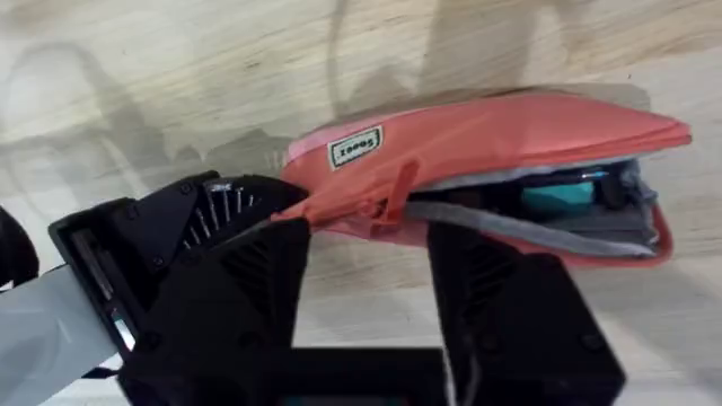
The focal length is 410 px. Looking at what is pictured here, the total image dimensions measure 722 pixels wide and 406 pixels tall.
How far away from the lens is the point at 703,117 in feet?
0.804

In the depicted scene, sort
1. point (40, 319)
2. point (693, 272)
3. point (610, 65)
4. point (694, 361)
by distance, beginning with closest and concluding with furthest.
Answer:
point (40, 319) < point (610, 65) < point (693, 272) < point (694, 361)

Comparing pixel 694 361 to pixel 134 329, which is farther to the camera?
pixel 694 361

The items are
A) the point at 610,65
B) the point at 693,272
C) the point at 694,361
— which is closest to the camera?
the point at 610,65

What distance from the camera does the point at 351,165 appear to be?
0.234 meters

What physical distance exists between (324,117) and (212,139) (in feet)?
0.301

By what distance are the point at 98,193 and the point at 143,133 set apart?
79 mm

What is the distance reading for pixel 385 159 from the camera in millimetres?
222

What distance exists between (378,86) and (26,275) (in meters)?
0.237

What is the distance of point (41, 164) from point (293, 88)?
0.246 meters

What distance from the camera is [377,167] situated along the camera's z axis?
0.222m

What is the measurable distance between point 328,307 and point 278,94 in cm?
18.0

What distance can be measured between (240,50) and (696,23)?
0.276m

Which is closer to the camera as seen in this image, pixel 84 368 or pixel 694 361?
pixel 84 368

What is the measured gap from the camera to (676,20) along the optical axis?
231 millimetres

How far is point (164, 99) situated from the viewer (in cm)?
31.2

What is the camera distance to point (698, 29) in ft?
0.755

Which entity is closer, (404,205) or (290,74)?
(404,205)

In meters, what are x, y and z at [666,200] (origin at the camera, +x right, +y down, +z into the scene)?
(0.194, 0.002, 0.266)

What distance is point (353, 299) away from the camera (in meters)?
0.344

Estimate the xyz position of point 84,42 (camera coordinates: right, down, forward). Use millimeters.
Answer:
(-210, -116, 308)

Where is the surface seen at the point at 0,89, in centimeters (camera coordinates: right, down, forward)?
(-29.9, -8.8, 33.8)

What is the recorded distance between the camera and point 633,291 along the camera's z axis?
11.54 inches
